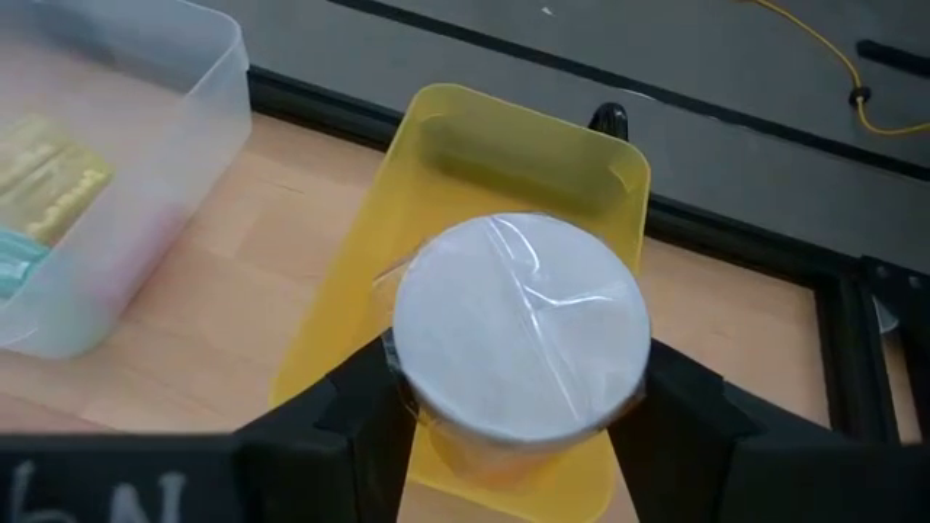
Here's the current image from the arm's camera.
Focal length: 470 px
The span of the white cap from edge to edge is 4.3 centimeters.
